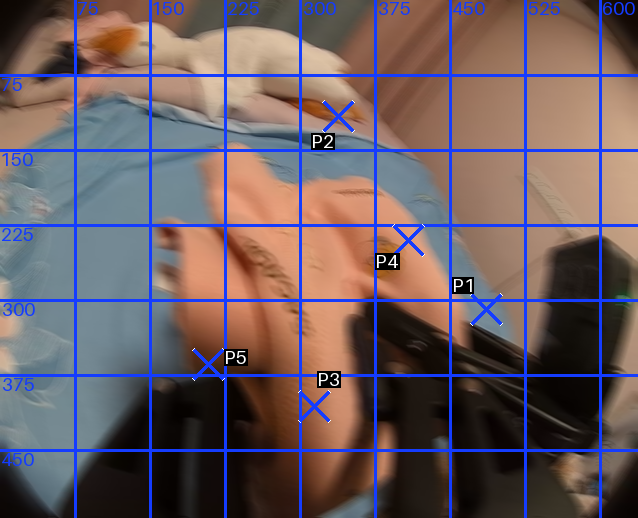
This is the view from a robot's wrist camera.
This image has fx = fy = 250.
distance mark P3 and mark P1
The distance from mark P3 to mark P1 is 27 inches.
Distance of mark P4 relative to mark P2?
The estimated distance from mark P4 to mark P2 is 27 inches.
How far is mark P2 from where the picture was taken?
From where the picture was taken, mark P2 is about 27 inches away.
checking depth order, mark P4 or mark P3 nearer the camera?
Of mark P3 and mark P4, the one nearer the lens is mark P3.
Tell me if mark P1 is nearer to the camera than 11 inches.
no
